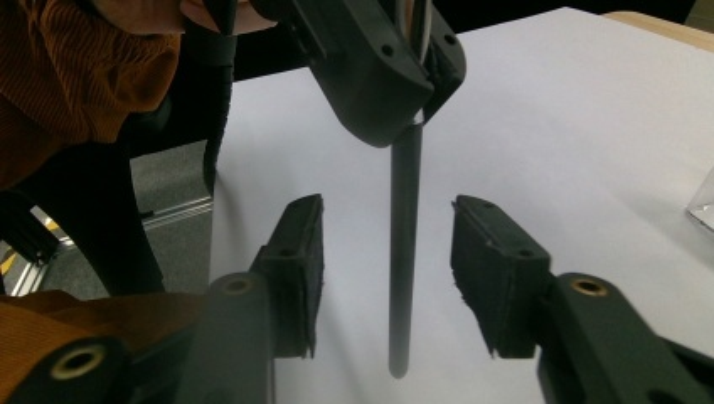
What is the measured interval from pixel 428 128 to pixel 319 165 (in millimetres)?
106

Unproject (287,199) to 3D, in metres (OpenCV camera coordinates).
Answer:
(-0.055, -0.001, 0.288)

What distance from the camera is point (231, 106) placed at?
428 mm

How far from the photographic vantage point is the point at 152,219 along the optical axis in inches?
53.76

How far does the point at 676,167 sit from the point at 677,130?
0.051 metres

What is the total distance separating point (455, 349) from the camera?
0.603 ft

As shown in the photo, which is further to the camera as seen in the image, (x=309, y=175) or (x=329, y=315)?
(x=309, y=175)

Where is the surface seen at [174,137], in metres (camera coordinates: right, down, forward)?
(-0.775, -0.271, 1.550)

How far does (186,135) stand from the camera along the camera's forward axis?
157.5 centimetres

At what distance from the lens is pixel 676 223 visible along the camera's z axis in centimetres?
22.1

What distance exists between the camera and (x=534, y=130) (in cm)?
31.1

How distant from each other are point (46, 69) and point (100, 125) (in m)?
0.040

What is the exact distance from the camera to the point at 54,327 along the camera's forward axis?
23.6 centimetres

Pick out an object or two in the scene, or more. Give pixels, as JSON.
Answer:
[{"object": "thin dark makeup brush", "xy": [406, 244]}]

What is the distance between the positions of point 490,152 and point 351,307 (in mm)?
175

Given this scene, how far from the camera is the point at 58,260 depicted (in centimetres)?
128.1

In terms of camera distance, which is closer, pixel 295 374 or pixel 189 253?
pixel 295 374

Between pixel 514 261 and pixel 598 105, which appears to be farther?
pixel 598 105
